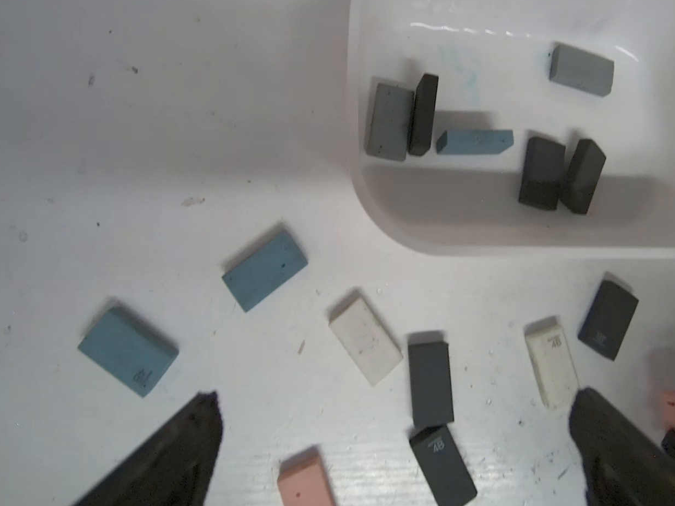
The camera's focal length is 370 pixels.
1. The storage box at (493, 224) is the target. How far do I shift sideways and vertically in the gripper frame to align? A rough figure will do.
Aligning the claw with the storage box at (493, 224) in the tool frame takes 7 cm right and 4 cm down.
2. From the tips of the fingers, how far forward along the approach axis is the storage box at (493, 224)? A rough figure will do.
15 cm from the fingertips.
